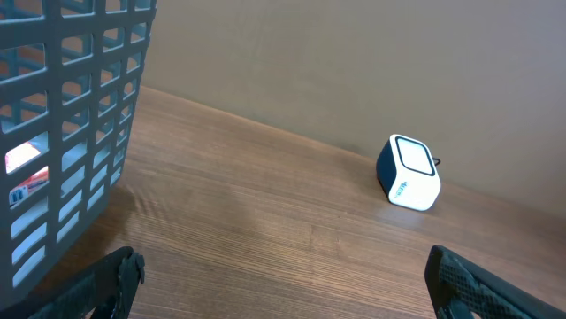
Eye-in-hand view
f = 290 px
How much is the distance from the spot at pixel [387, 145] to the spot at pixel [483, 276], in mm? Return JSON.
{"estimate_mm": 504}

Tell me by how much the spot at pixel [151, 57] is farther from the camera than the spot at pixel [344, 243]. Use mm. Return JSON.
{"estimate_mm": 205}

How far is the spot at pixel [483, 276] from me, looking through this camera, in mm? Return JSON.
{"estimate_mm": 71}

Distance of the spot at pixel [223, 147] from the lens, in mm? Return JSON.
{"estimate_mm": 496}

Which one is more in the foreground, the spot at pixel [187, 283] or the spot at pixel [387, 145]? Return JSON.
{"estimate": "spot at pixel [187, 283]"}

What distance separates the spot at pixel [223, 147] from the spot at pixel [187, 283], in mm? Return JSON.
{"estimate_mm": 267}

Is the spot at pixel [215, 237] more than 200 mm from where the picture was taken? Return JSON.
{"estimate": true}

